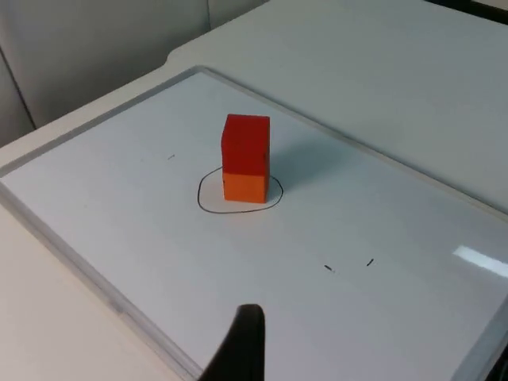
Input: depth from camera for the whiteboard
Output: About 0.527 m.
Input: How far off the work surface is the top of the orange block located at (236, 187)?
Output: About 0.048 m.
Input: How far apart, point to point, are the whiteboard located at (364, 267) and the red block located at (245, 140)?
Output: About 0.189 m.
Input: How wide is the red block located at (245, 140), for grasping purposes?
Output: About 0.053 m.
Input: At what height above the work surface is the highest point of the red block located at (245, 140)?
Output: About 0.106 m.
